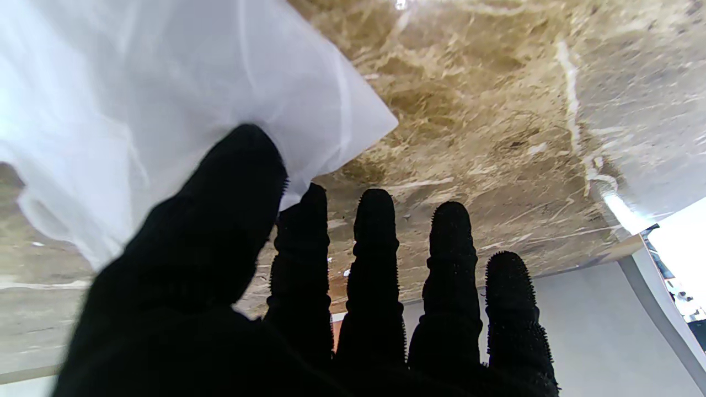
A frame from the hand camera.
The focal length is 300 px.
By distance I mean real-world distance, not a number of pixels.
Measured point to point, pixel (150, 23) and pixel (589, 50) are 13.8 centimetres apart.
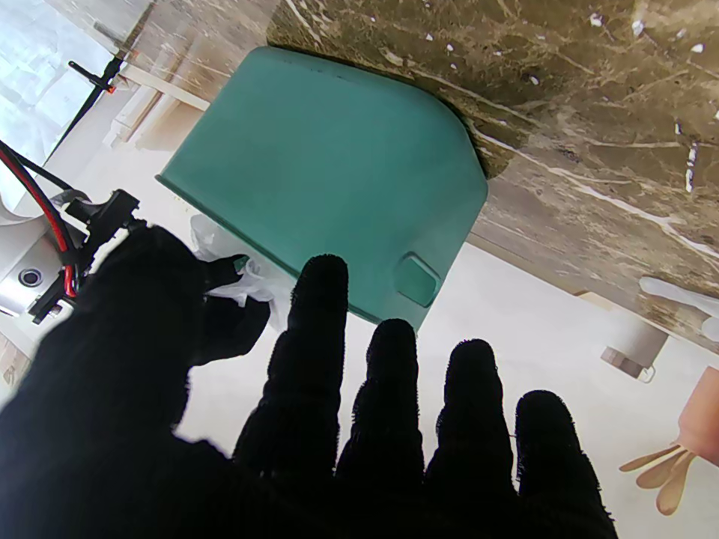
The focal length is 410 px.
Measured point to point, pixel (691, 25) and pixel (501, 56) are 8.1 centimetres apart.
